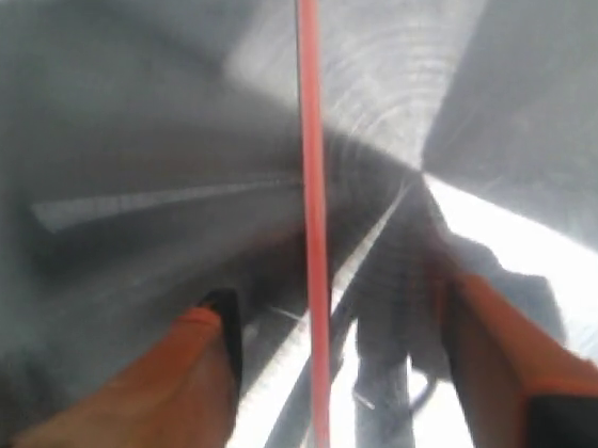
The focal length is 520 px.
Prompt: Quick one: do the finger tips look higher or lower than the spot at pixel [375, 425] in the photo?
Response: In the photo, the finger tips appear higher than the spot at pixel [375, 425].

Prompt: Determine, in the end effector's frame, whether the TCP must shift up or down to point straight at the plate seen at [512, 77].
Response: It's up.

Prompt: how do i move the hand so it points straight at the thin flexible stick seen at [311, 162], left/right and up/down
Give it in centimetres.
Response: The move is 0.9cm left and 3.0cm up.

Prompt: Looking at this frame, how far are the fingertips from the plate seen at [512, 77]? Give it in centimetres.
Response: That's about 7.7cm.

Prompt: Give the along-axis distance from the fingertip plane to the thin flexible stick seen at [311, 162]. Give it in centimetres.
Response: Close to 3.3cm.

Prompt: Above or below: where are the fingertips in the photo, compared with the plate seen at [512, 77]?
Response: In the photo, the fingertips are below the plate seen at [512, 77].

